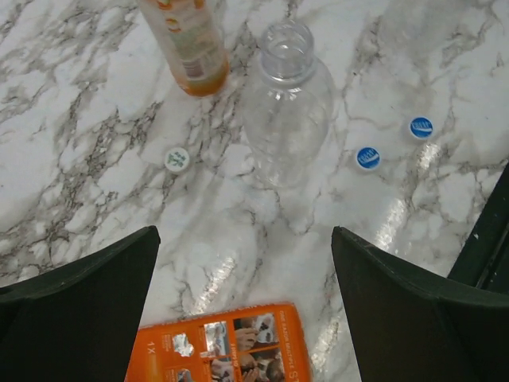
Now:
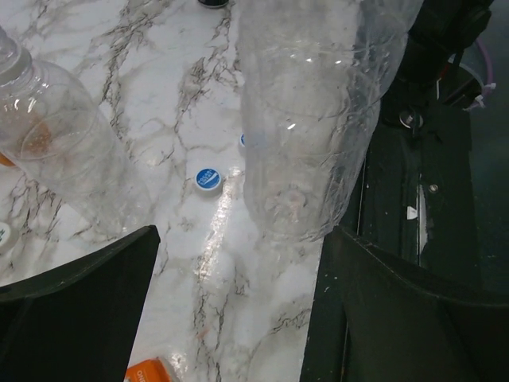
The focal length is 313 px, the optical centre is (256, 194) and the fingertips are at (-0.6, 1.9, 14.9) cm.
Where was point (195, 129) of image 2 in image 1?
[362, 98]
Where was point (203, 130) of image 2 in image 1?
[370, 101]
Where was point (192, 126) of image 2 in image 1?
[361, 94]
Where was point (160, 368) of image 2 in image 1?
[296, 313]
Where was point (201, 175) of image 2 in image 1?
[363, 153]
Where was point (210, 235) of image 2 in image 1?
[356, 211]
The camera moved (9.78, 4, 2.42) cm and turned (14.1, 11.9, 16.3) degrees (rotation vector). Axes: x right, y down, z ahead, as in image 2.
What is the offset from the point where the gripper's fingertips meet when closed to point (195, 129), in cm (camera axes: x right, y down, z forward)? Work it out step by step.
In image 1: (362, 98)
Lens distortion: small
Without the rotation = (362, 98) rotated by (-14.1, -11.9, -16.3) degrees = (273, 165)
Disparity in x = 273 − 195 = 78 px
Pixels from centre = 273 − 256 = 17 px
Depth = (focal length × move right − pixels from centre × move ahead) / disparity = (313 × 9.78 − 17 × 2.42) / 78 = (3061.14 − 41.14) / 78 = 3020 / 78 = 38.7 cm
Right of the camera = (x − centre x) × depth / focal length = (195 − 256) × 38.7 / 313 = -7.5 cm
Down from the camera = (y − centre y) × depth / focal length = (129 − 194) × 38.7 / 313 = -8.0 cm
From the fingertips = (right, down, depth) − fingertips = (-7.5, -8.0, 38.7) − (-0.6, 1.9, 14.9) = (-6.9, -9.9, 23.8) cm
Between the fingers? no
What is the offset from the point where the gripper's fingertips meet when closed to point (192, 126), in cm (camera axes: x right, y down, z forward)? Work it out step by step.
In image 1: (361, 94)
Lens distortion: small
Without the rotation = (361, 94) rotated by (-14.1, -11.9, -16.3) degrees = (271, 162)
Disparity in x = 271 − 192 = 79 px
Pixels from centre = 271 − 256 = 15 px
Depth = (focal length × move right − pixels from centre × move ahead) / disparity = (313 × 9.78 − 15 × 2.42) / 79 = (3061.14 − 36.3) / 79 = 3024.84 / 79 = 38.3 cm
Right of the camera = (x − centre x) × depth / focal length = (192 − 256) × 38.3 / 313 = -7.8 cm
Down from the camera = (y − centre y) × depth / focal length = (126 − 194) × 38.3 / 313 = -8.3 cm
From the fingertips = (right, down, depth) − fingertips = (-7.8, -8.3, 38.3) − (-0.6, 1.9, 14.9) = (-7.2, -10.2, 23.4) cm
Between the fingers? no
